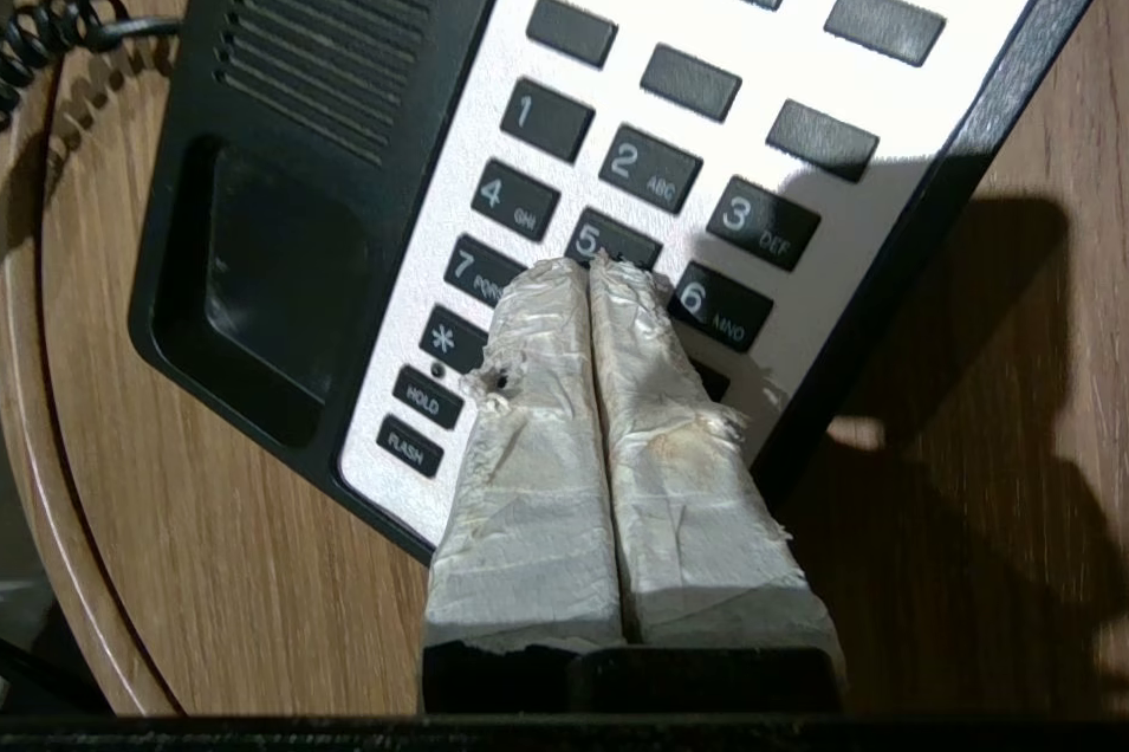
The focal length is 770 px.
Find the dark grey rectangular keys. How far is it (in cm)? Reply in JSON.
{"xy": [651, 166], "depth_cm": 11.9}
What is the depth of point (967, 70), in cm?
9.8
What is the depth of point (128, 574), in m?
0.246
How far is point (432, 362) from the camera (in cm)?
14.8
